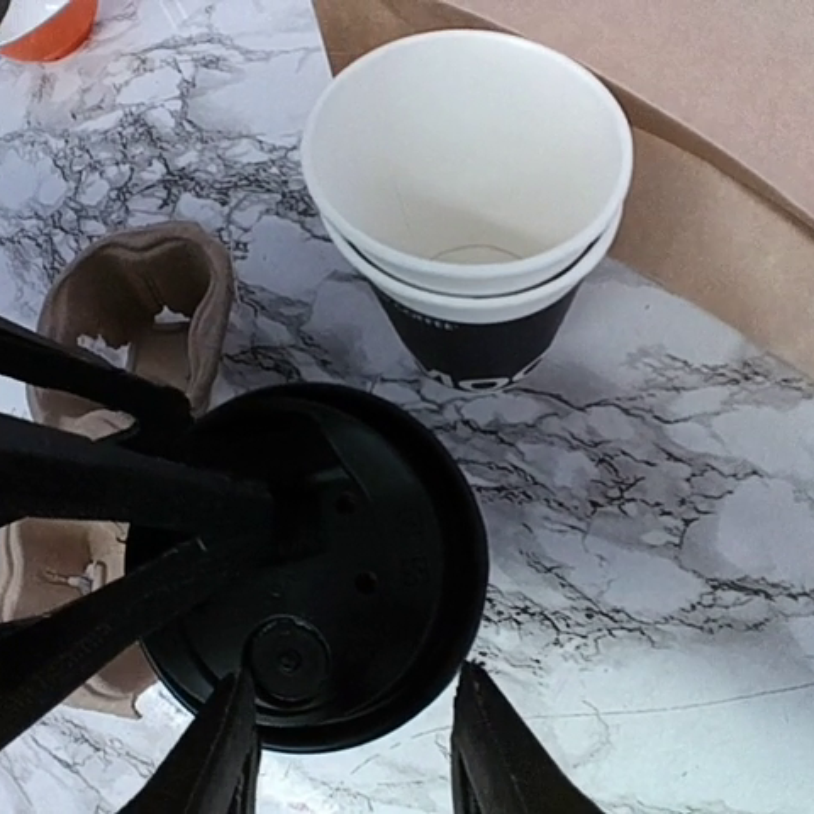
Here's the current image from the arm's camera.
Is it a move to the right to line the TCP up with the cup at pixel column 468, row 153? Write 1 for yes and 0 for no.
1
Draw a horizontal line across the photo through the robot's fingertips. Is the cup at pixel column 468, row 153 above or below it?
above
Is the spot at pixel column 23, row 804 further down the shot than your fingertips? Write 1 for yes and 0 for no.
1
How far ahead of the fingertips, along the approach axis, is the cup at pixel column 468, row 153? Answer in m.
0.145
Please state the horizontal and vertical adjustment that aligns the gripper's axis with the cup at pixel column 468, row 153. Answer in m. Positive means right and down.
0.042, -0.083
